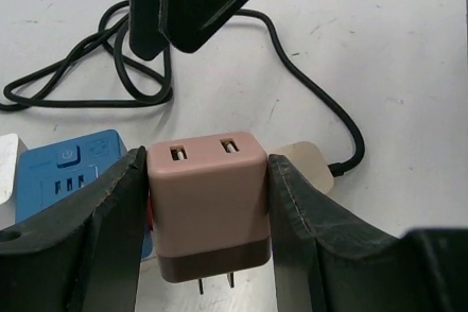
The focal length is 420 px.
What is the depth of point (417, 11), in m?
0.426
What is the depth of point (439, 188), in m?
0.297
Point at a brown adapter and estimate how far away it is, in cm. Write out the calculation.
Pixel: (206, 180)
Edge pixels: (205, 137), (217, 274)
Apparent size = sqrt((217 - 205)^2 + (274 - 137)^2) = 138 px
True size: about 4.7 cm
Distance from the camera = focal length * true size / apparent size = 420 * 4.7 / 138 = 14.3 cm
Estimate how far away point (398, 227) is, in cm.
28.2
